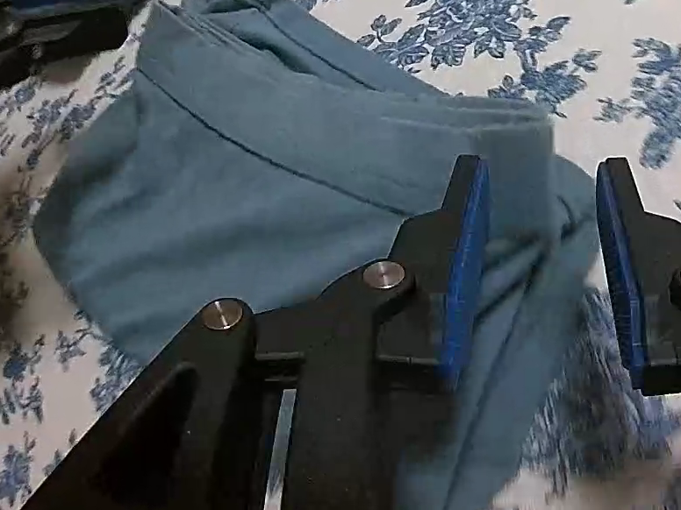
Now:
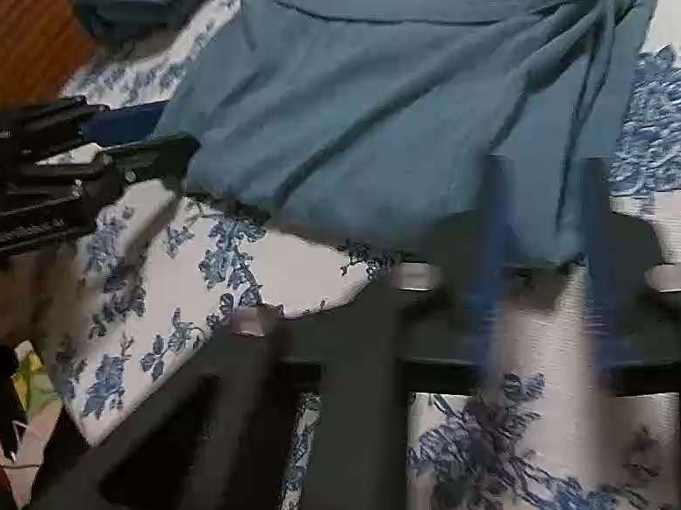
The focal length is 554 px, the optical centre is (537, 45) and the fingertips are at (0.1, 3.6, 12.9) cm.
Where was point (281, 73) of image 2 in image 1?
[163, 199]
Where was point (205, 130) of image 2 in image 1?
[76, 247]
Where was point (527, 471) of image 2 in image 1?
out of view
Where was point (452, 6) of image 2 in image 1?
[361, 173]
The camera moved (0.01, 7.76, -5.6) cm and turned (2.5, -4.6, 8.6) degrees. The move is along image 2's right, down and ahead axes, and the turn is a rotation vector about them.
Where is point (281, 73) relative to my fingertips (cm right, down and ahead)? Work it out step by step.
Match in image 1: (163, 199)
Lens distortion: too large to triangulate
Estimated depth ~ 24.0 cm
Right of the camera ~ -12.0 cm
Down from the camera ~ 1.3 cm
Offset = (right, down, depth) - fingertips = (-12.0, 1.3, 24.0) - (0.1, 3.6, 12.9) = (-12.1, -2.3, 11.1) cm
Would the fingertips close on that exact spot? no
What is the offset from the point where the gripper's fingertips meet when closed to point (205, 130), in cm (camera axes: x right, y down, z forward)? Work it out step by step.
Match in image 1: (76, 247)
Lens distortion: too large to triangulate
Estimated depth ~ 22.2 cm
Right of the camera ~ -15.4 cm
Down from the camera ~ 4.0 cm
Offset = (right, down, depth) - fingertips = (-15.4, 4.0, 22.2) - (0.1, 3.6, 12.9) = (-15.5, 0.4, 9.3) cm
Would the fingertips close on that exact spot? no
